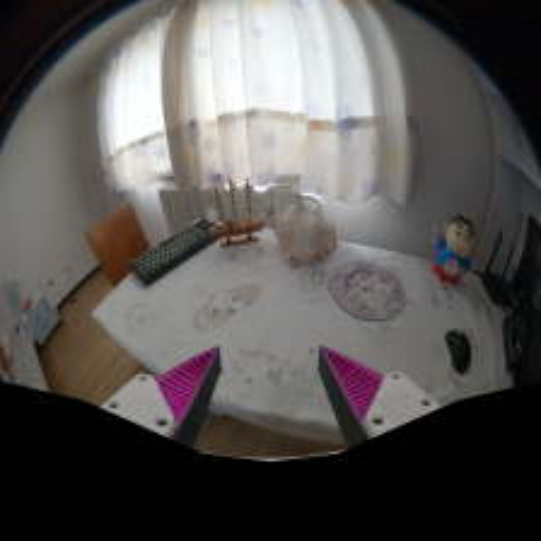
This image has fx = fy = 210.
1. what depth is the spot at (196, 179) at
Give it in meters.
0.912 m
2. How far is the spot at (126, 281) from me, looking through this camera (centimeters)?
60.0 cm
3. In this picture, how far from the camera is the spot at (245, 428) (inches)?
33.3 in
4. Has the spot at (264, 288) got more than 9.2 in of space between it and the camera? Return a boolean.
True
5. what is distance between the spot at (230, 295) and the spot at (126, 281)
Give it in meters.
0.395 m
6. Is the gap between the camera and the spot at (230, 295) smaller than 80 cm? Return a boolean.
True
